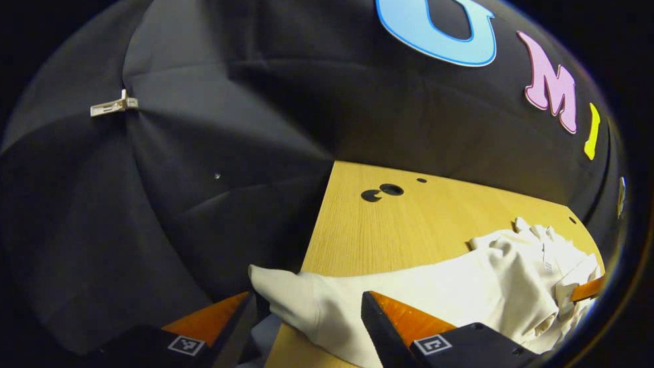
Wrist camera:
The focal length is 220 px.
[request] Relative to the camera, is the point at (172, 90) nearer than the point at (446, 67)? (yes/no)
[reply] Yes
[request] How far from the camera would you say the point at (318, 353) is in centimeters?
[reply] 12.8cm
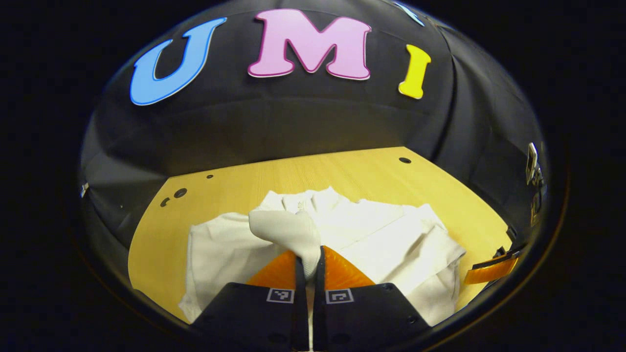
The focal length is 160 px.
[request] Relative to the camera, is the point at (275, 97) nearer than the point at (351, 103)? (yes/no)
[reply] Yes
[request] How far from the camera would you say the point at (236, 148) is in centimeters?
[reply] 45.1cm
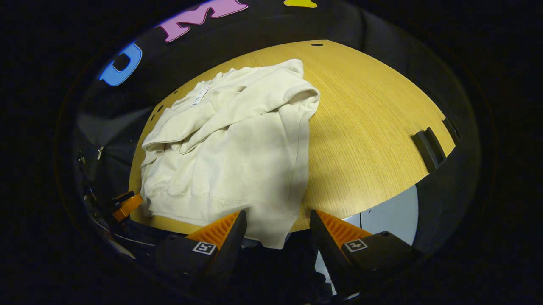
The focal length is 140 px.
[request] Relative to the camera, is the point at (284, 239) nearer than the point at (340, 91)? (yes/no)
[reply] Yes
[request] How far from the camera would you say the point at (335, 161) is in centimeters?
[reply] 17.0cm
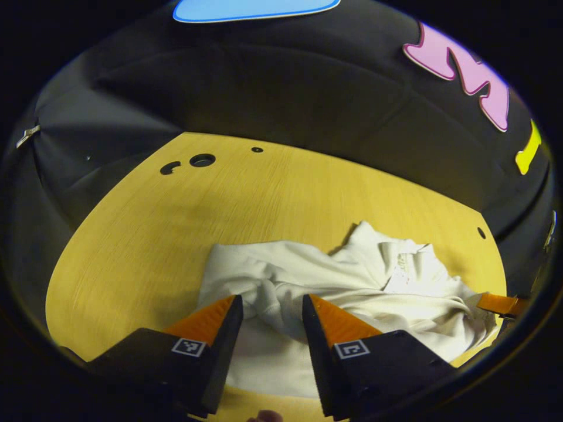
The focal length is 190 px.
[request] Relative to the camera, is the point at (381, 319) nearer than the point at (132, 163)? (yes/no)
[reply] Yes
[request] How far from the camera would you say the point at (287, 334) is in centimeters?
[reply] 14.0cm
